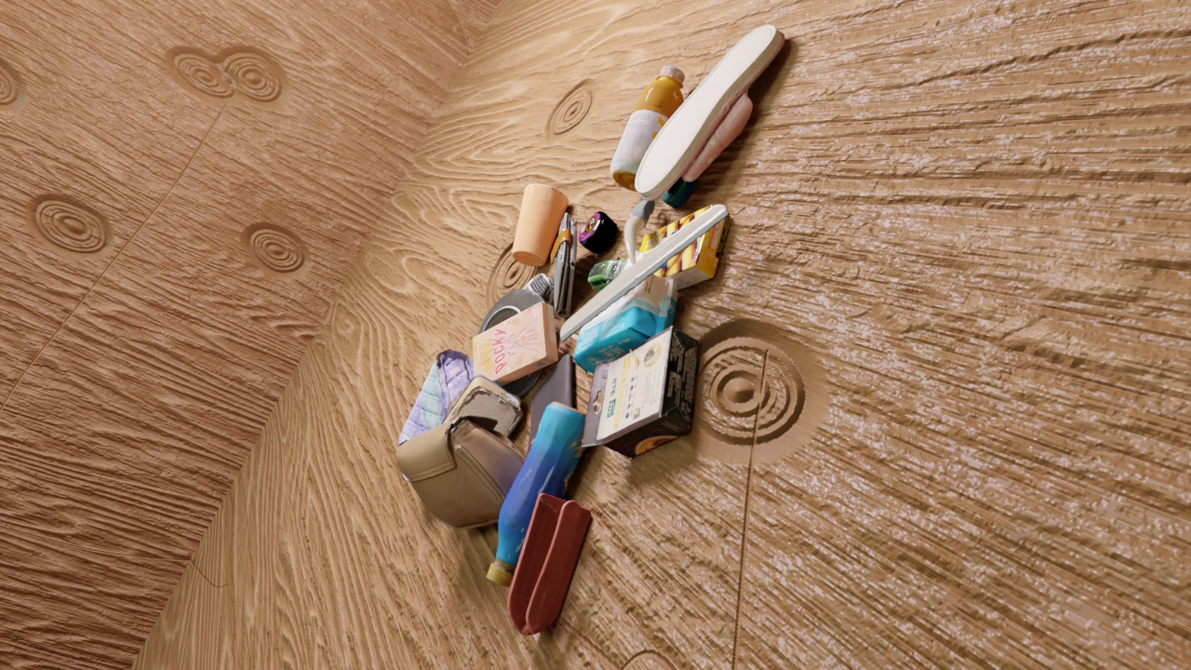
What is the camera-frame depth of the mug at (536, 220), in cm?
143.4
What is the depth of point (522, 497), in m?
0.97
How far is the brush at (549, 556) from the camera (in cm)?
91.4
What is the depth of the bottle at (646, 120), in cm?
122.4
